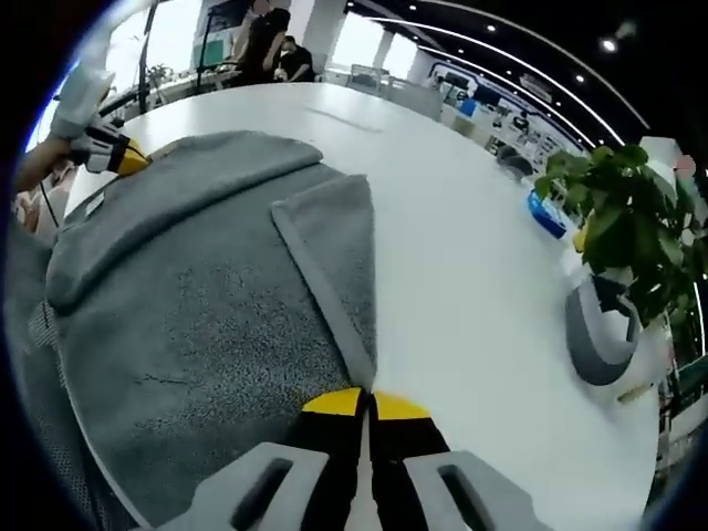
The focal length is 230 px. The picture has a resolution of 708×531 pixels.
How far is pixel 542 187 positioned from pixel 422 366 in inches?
16.94

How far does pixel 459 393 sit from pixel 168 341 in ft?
0.587

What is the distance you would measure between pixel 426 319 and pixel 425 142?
1.639 feet

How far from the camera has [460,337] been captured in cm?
16.0

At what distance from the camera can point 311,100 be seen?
1.762ft

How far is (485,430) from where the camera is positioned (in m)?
0.118

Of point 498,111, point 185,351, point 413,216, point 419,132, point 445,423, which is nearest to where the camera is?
point 185,351

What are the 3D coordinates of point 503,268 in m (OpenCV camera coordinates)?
(0.165, -0.014, 0.237)

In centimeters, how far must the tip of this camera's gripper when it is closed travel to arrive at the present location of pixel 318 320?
4.9

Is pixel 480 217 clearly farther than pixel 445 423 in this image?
Yes

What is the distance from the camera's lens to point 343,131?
0.376 meters

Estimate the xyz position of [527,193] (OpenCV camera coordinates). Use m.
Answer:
(0.512, -0.271, 0.557)

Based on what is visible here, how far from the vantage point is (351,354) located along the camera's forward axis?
0.120m

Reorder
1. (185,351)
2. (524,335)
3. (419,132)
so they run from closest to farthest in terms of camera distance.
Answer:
(185,351)
(524,335)
(419,132)

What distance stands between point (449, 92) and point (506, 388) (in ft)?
17.976

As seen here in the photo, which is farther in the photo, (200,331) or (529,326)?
(529,326)

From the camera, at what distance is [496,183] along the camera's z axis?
0.469 m

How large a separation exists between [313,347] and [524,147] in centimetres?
314.5

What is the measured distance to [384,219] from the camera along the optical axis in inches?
8.72

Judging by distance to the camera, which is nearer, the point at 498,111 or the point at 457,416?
the point at 457,416

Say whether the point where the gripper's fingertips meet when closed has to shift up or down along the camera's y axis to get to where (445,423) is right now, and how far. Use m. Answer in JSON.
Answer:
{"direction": "down", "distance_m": 0.032}

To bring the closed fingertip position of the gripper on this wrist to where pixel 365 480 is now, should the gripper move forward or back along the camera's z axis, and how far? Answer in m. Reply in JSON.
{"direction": "back", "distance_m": 0.041}

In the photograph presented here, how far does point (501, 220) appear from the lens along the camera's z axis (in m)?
0.324

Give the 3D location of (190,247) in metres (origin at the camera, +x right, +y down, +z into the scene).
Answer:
(-0.117, -0.023, 0.127)

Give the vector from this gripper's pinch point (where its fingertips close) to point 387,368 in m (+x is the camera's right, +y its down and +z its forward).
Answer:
(0.004, -0.002, 0.004)

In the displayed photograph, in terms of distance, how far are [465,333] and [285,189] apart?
19.3cm

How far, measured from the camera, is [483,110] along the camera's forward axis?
80.22 inches
